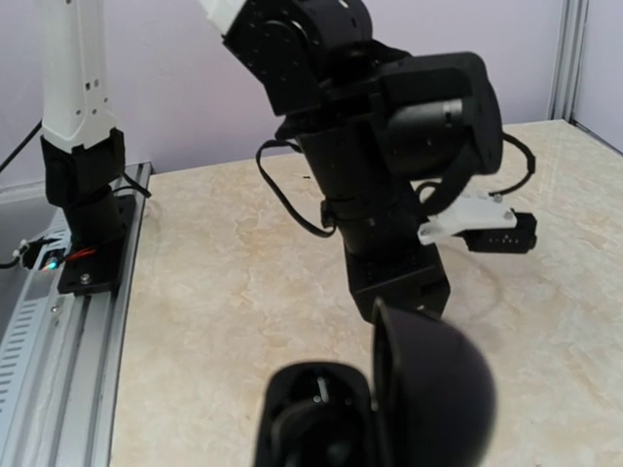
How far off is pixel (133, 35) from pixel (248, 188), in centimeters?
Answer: 28.2 centimeters
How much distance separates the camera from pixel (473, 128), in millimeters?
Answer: 251 millimeters
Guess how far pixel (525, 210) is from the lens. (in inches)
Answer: 22.6 inches
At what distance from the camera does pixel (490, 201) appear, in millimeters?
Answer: 357 millimeters
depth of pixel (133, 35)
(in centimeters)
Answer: 66.7 centimeters
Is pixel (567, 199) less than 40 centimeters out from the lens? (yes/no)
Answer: no
